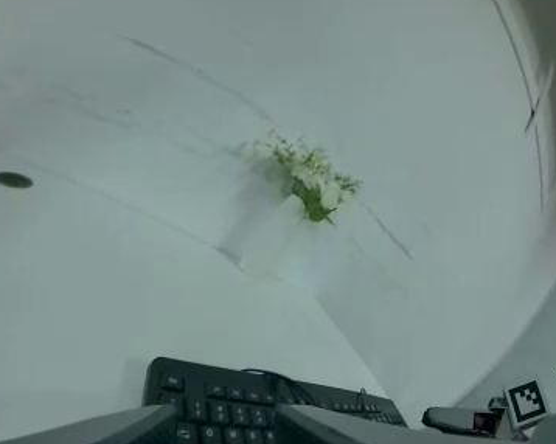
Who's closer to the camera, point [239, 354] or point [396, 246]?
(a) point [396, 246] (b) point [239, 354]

b

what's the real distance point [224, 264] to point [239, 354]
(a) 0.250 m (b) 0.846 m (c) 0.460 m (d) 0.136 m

a

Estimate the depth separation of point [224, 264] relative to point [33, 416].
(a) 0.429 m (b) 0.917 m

a

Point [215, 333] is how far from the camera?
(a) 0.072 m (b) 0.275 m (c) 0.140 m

b

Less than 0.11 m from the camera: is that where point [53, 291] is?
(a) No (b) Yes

a

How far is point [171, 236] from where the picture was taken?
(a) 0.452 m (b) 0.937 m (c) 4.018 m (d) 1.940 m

a

